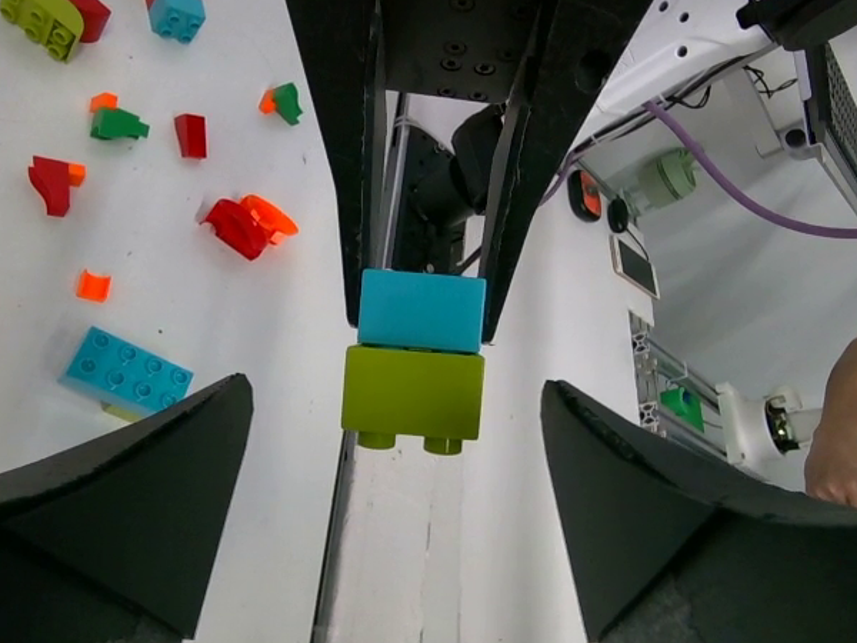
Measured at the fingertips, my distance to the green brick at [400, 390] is 1.3 centimeters.
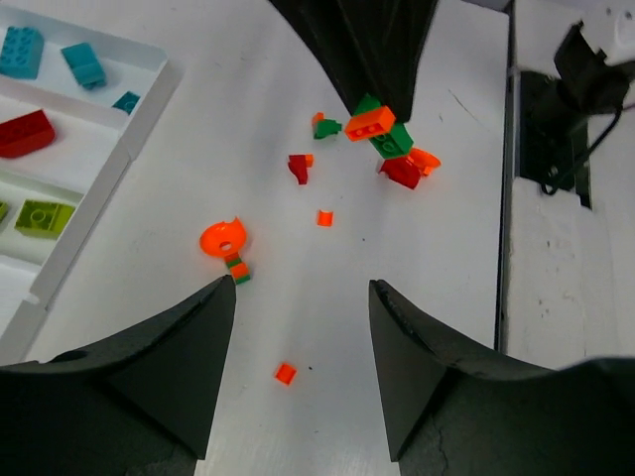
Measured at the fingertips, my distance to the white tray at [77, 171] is 38.0 centimeters.
